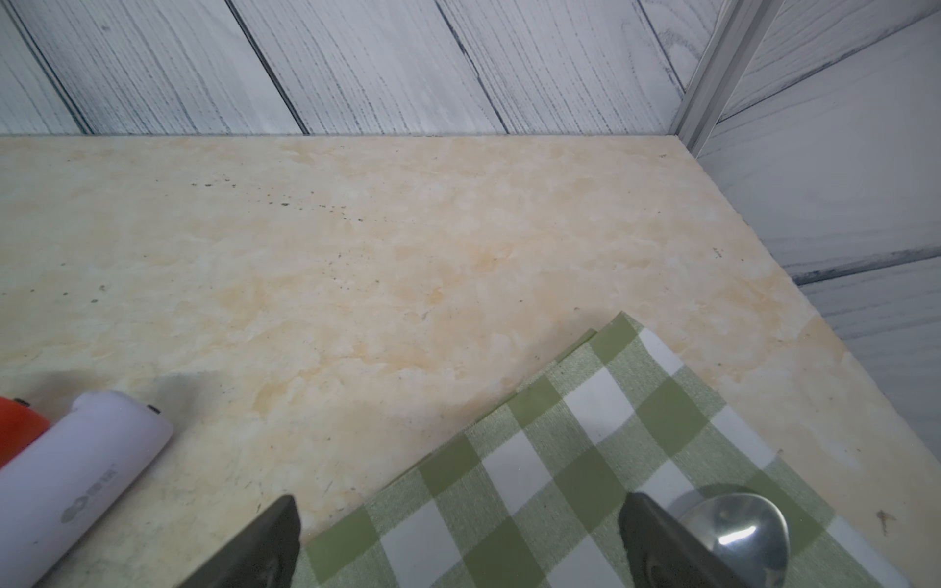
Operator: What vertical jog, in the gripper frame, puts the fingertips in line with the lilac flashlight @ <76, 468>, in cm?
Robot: Go 2.4 centimeters down.
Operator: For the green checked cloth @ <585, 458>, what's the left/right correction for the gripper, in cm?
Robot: Maybe 5.4 centimeters right.
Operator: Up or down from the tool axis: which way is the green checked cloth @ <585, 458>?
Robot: Go down.
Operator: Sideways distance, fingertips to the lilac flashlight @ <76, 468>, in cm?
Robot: 16.0 centimeters left.
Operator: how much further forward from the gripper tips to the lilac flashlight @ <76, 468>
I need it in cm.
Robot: The lilac flashlight @ <76, 468> is 3.0 centimeters ahead.
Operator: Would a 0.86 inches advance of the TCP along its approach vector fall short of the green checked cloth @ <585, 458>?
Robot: Yes.
